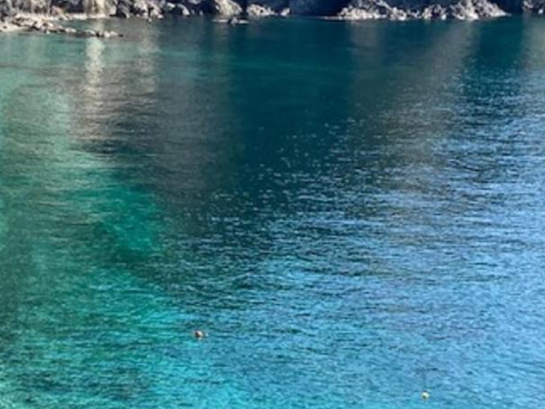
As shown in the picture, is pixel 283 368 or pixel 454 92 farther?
pixel 454 92

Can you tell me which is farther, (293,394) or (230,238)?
(230,238)

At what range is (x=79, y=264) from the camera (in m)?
40.6

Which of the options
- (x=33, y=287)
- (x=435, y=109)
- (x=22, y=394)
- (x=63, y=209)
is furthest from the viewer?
(x=435, y=109)

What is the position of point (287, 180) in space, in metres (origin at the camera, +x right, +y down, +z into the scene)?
(0.71, -1.16, 53.48)

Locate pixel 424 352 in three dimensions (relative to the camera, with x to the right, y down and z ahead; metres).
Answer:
(4.83, 4.69, 34.62)

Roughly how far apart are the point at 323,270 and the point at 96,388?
12408mm

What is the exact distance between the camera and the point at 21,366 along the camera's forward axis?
105 feet

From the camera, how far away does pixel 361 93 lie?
77.4m

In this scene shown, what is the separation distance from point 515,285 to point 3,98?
39.4 metres

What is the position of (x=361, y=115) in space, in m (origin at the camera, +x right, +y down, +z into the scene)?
(5.69, -5.69, 69.99)

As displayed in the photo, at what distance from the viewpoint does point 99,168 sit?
54.3 m

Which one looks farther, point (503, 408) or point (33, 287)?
point (33, 287)

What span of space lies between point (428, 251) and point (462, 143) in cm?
2060

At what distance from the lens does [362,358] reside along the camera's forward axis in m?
33.9

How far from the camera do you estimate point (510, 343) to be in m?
35.7

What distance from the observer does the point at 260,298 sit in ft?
125

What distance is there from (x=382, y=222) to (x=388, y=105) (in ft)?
89.8

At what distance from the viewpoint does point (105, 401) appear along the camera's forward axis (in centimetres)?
3040

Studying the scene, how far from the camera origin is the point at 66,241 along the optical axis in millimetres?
43019

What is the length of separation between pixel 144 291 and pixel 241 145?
75.6 ft

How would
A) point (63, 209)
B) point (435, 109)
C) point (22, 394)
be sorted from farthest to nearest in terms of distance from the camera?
point (435, 109), point (63, 209), point (22, 394)

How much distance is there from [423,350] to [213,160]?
79.8ft
